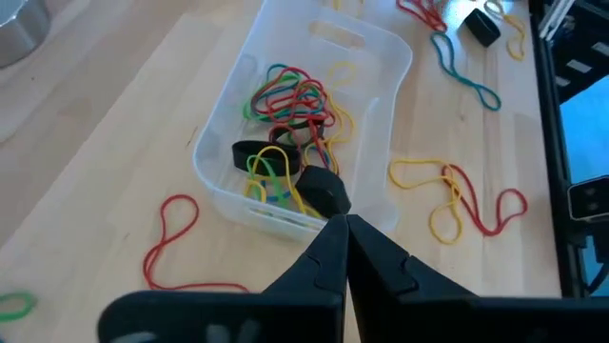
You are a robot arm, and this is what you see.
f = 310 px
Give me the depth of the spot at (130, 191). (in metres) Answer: 0.248 m
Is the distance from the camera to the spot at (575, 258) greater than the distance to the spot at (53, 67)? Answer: yes
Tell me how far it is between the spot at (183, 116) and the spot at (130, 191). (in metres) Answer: 0.082 m
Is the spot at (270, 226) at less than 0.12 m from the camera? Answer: no
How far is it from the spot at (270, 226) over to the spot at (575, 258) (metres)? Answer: 0.336 m
